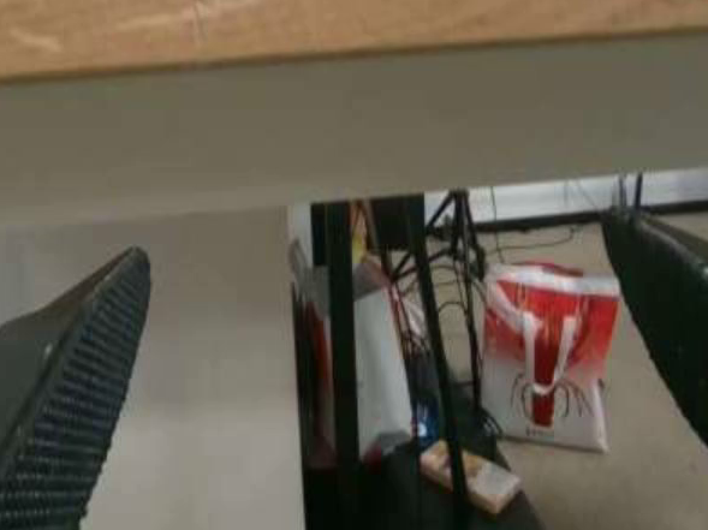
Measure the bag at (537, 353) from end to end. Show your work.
Real span ≈ 26.7 cm
Edge pixels: (484, 350), (606, 359)
Span in pixels = sqrt((606 - 484)^2 + (359 - 350)^2) = 122 px
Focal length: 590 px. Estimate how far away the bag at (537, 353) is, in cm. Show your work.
Distance = focal length * real span / span in pixels = 590 * 26.7 / 122 = 129.1 cm
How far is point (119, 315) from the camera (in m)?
0.109
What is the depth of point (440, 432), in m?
1.294
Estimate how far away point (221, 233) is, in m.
0.829
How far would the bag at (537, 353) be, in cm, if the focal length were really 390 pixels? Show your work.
Distance = focal length * real span / span in pixels = 390 * 26.7 / 122 = 85.4 cm
